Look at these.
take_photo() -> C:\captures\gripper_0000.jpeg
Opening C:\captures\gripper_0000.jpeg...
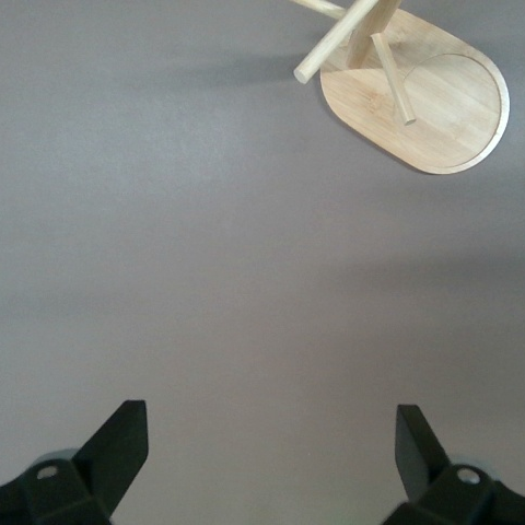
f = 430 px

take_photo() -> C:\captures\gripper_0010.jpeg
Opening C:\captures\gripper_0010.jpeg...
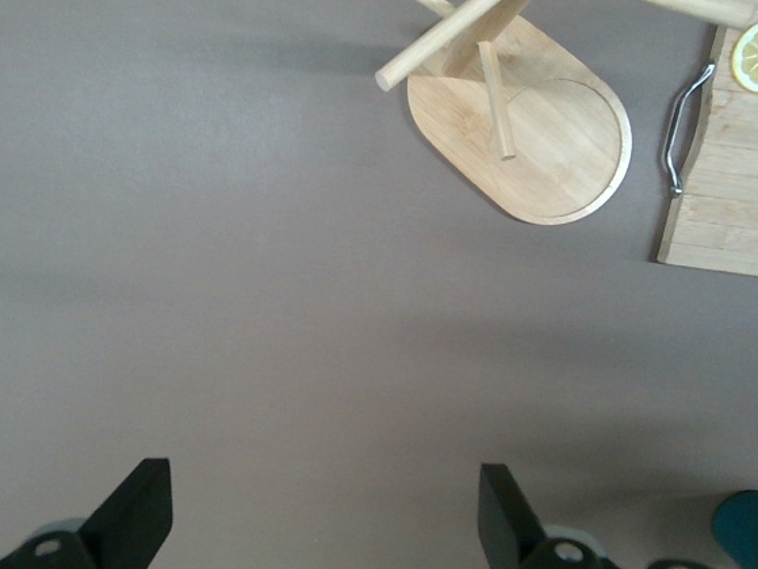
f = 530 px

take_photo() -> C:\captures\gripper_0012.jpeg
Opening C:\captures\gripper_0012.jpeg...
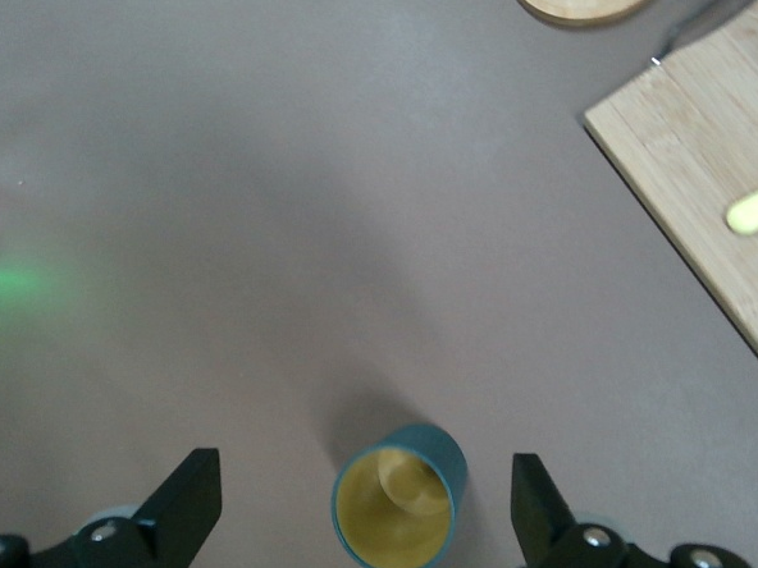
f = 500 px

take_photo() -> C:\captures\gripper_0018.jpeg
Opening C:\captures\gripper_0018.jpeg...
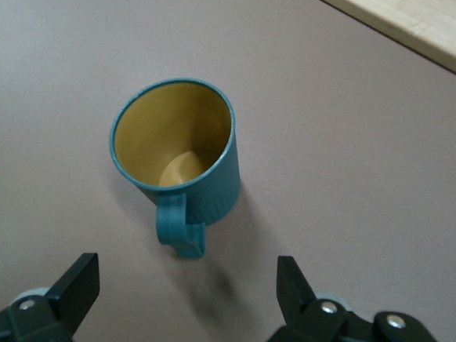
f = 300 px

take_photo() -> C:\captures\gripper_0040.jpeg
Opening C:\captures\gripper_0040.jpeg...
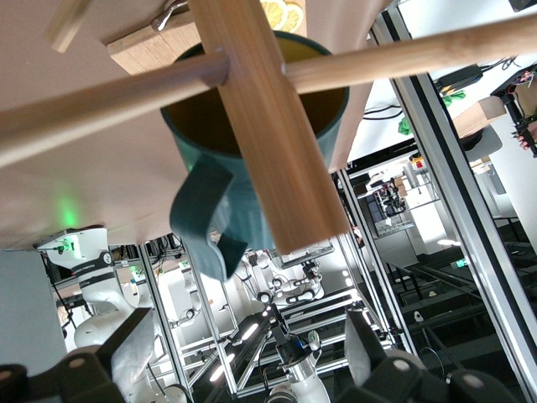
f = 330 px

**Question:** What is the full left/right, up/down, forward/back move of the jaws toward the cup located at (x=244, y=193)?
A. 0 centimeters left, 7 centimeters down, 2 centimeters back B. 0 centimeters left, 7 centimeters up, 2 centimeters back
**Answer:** B

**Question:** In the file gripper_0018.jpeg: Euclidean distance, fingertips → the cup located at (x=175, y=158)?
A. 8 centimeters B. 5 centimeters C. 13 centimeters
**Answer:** C

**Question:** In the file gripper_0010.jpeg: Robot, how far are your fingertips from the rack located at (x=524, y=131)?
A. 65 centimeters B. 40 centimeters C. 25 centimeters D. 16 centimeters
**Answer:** B

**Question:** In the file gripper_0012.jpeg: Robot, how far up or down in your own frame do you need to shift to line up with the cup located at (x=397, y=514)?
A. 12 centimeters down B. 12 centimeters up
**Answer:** A

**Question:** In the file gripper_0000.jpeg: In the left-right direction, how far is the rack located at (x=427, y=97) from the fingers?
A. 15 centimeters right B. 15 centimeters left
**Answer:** A

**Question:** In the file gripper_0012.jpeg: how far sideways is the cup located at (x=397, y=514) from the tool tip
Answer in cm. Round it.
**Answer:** 1 centimeter right

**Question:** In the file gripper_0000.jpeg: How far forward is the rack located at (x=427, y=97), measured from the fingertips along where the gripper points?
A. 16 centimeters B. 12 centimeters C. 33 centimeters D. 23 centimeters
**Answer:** C

